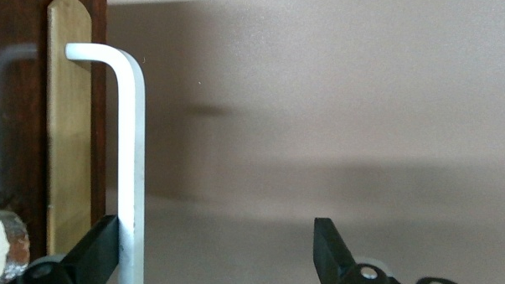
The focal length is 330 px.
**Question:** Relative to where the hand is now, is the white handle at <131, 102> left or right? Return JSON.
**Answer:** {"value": "left"}

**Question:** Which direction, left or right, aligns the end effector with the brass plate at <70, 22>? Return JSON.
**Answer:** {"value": "left"}

